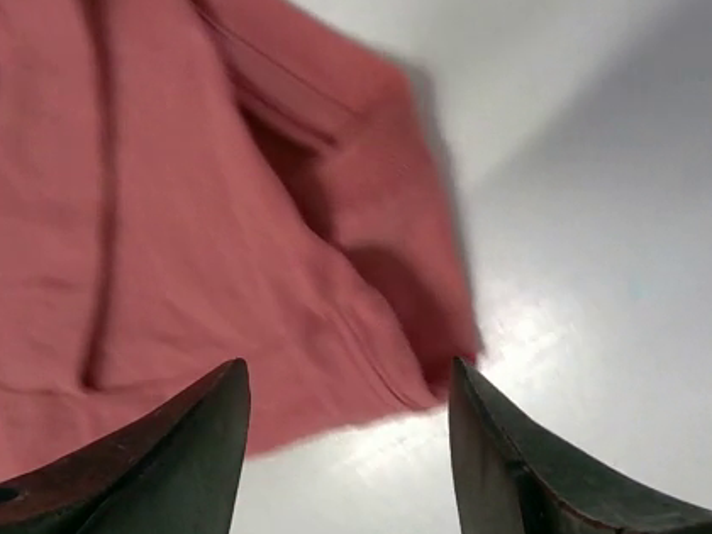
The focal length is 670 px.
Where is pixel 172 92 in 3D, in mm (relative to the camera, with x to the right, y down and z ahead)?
(-60, -57, 222)

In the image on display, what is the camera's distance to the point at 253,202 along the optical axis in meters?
0.22

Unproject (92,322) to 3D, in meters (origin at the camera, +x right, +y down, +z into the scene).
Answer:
(-0.105, 0.022, 0.265)

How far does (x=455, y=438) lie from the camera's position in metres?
0.13

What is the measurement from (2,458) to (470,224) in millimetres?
253

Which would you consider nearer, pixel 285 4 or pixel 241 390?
pixel 241 390

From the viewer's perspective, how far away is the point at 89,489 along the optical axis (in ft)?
0.25

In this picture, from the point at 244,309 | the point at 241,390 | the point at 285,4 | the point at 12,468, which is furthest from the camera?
the point at 12,468

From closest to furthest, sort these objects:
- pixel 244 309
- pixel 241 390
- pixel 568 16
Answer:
pixel 241 390 → pixel 568 16 → pixel 244 309

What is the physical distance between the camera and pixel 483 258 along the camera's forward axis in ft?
0.69

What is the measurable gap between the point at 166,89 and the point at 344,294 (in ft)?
0.29

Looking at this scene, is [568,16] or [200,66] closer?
[568,16]

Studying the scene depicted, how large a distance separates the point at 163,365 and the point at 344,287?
3.46 inches

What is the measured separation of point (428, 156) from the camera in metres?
0.20

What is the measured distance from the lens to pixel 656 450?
0.21 m

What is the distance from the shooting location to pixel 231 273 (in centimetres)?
23.6

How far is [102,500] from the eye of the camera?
0.07 metres

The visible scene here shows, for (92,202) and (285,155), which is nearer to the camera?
(285,155)

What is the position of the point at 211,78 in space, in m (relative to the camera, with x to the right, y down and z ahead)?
(-0.046, -0.060, 0.216)

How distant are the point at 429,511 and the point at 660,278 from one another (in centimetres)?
12.3

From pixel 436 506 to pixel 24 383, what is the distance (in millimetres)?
186

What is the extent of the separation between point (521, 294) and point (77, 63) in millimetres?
167

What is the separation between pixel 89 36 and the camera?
224mm
